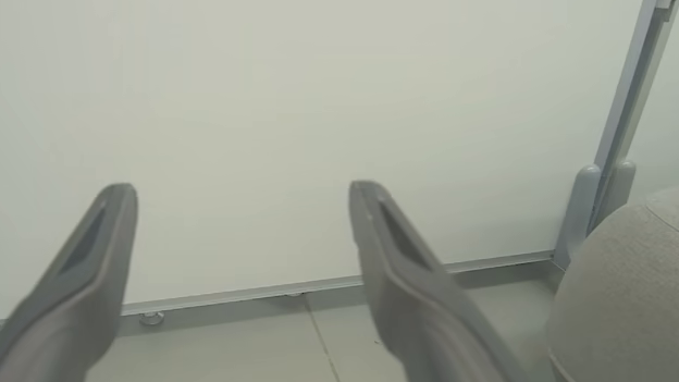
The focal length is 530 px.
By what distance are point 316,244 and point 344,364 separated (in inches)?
7.12

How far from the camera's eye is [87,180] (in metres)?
0.638

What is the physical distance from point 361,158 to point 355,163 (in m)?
0.012

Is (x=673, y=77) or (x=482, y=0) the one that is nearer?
(x=482, y=0)

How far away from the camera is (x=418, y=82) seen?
74.8 centimetres

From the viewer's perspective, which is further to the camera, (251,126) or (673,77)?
(673,77)

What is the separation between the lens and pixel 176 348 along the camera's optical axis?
798 mm

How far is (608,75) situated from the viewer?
2.843 ft

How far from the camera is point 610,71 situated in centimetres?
86.4

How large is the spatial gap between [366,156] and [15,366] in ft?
2.360

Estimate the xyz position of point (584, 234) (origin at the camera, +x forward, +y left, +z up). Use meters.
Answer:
(1.004, -0.423, -0.074)

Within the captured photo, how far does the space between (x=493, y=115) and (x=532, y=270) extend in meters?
0.384

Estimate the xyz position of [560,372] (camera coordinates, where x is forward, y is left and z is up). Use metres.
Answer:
(0.697, -0.264, -0.218)

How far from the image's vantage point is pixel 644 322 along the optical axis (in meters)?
0.579

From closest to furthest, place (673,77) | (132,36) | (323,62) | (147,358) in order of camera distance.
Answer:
(132,36), (323,62), (147,358), (673,77)

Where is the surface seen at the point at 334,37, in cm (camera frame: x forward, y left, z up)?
(67.1, 0.6, 19.4)

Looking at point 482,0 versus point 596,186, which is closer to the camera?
point 482,0

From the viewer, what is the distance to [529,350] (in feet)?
2.877

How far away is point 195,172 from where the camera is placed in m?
0.690

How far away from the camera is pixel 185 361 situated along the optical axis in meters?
0.777

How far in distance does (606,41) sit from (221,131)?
1.911 feet

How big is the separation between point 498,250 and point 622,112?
11.67 inches

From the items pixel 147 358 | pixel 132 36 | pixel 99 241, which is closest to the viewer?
pixel 99 241
